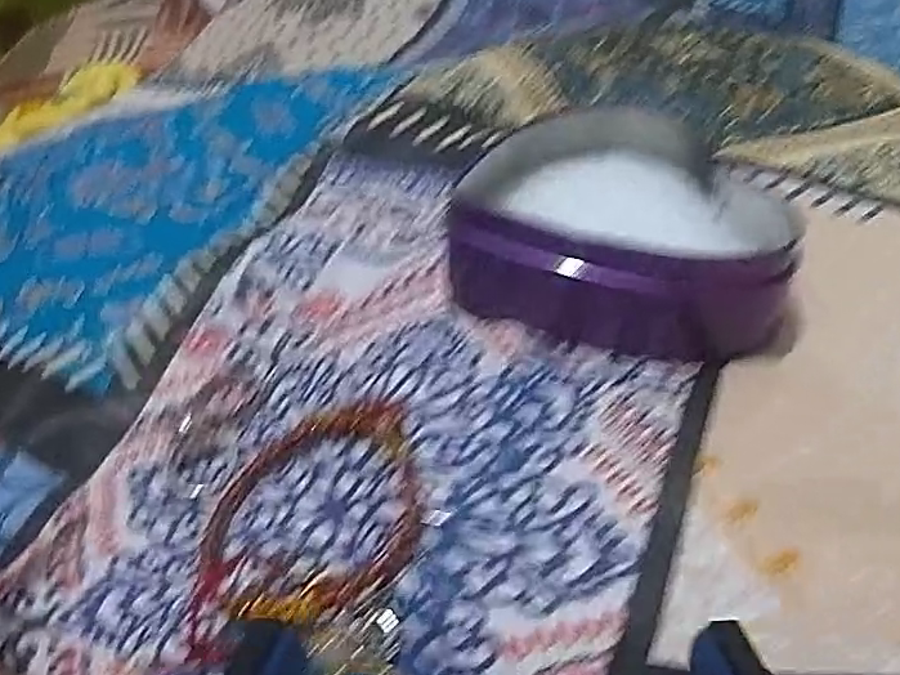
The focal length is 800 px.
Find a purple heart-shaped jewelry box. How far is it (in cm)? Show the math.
Pixel: (623, 267)
Opposite edges: (450, 196), (798, 263)
Apparent span = √((798 - 450)² + (263 - 196)²) = 354 px
Physical span ≈ 9.6 cm
Distance = focal length × physical span / apparent span = 800 × 9.6 / 354 = 21.7 cm
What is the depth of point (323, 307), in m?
0.261
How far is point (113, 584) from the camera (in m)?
0.180
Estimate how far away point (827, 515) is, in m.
0.164
